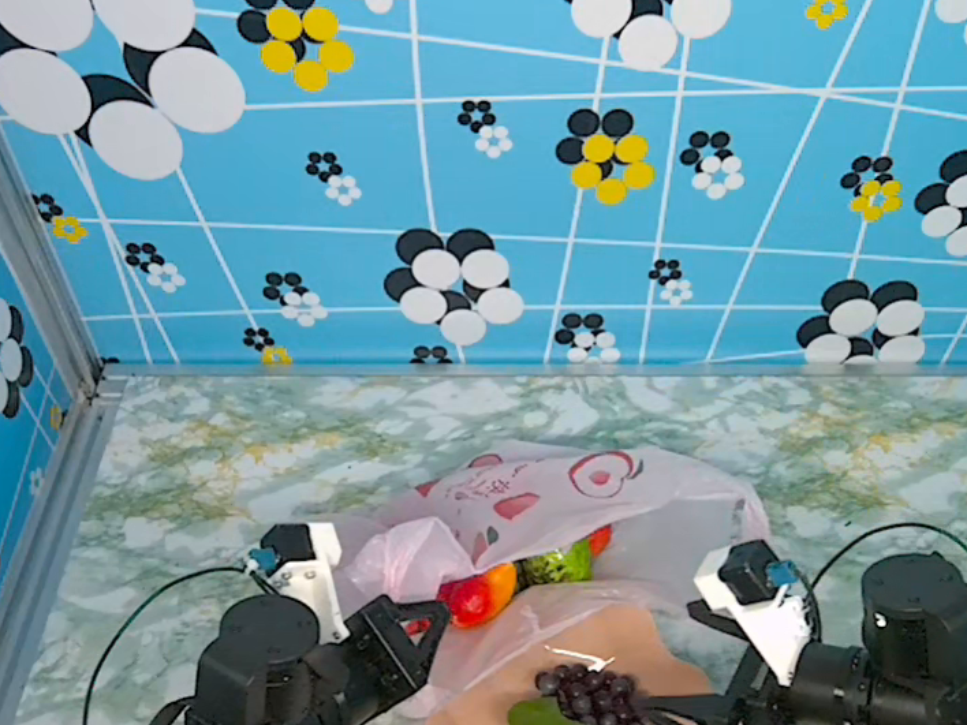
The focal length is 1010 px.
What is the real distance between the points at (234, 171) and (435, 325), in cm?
29.5
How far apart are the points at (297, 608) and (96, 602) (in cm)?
52.8
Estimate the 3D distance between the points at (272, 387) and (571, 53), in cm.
52.4
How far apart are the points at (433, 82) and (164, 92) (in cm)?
26.5
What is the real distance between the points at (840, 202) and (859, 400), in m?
0.24
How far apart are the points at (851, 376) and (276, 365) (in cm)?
72.0
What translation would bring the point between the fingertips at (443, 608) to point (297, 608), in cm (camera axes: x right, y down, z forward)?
-7.6, -2.4, -16.6
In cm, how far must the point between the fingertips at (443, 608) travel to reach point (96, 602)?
45.9
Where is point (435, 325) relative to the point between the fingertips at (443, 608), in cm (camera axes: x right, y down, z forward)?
-3.8, -27.6, 46.1
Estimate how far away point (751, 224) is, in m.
1.12
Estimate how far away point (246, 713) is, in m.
0.55
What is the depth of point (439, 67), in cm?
97.5
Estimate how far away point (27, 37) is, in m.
0.95
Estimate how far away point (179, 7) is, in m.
0.92
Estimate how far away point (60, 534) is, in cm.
110.5
